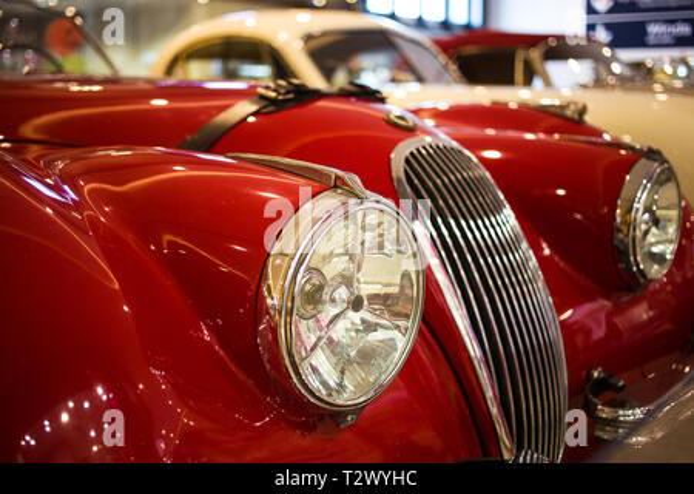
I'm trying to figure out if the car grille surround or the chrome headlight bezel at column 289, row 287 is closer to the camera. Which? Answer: The chrome headlight bezel, it seems.
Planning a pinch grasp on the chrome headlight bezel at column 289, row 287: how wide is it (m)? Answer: Looks like 0.185 meters.
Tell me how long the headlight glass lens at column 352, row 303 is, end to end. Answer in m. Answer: Probably 0.193 meters.
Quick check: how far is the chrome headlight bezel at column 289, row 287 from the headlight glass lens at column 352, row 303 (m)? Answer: Just about 0.081 meters.
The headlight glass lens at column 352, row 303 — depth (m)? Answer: That's 1.128 meters.
